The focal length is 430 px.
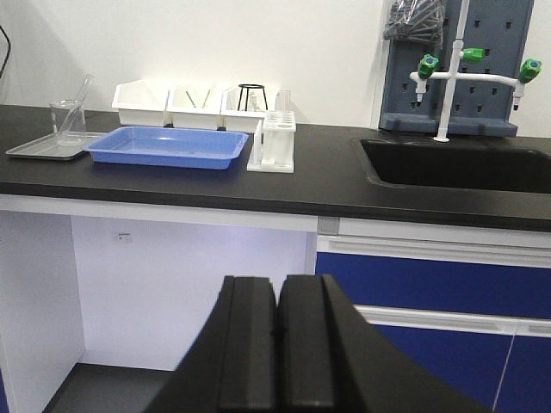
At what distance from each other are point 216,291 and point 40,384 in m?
0.506

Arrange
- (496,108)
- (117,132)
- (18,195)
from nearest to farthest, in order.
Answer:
(18,195), (117,132), (496,108)

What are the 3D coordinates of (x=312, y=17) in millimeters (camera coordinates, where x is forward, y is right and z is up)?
(1328, 113, 549)

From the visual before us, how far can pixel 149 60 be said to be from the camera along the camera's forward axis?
4.623 ft

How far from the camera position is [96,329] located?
1.319 metres

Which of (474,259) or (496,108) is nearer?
(474,259)

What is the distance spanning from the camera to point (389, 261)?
787 mm

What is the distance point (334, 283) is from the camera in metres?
0.112

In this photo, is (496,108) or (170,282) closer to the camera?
(170,282)

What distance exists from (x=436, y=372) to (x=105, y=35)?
1341 millimetres

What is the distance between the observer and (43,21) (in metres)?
1.391

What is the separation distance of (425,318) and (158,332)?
0.823 metres

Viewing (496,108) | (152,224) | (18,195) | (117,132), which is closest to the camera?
(18,195)

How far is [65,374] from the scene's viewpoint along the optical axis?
49.74 inches

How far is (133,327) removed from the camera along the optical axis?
130.7cm

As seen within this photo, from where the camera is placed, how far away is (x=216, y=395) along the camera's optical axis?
71 millimetres

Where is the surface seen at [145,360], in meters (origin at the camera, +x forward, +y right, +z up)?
(1.346, -0.404, -0.517)

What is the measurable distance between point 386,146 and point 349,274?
1.780ft

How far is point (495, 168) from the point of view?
4.005 feet

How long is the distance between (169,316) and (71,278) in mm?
298

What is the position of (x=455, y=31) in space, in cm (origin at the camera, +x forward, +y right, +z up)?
(126.9, 52.7, 48.2)

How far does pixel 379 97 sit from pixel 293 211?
0.785 meters
